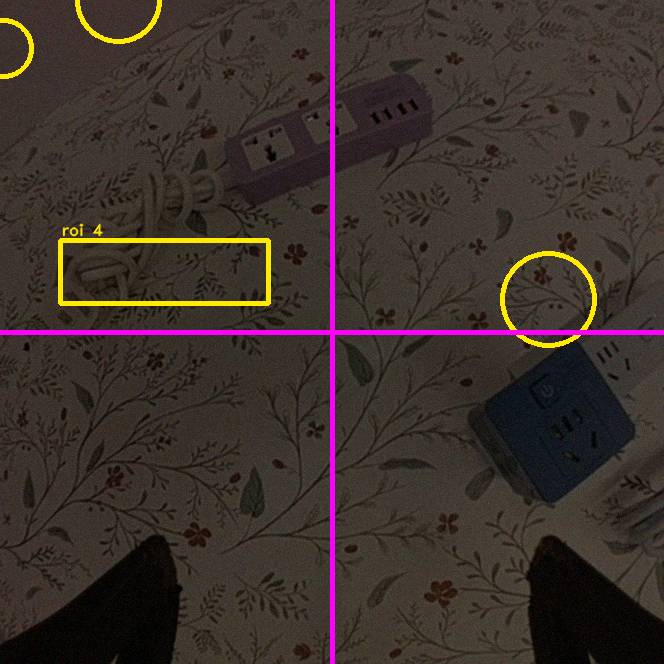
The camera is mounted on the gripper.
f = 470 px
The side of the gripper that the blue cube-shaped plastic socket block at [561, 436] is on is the right.
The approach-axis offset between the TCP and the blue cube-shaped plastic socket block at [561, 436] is 10 cm.
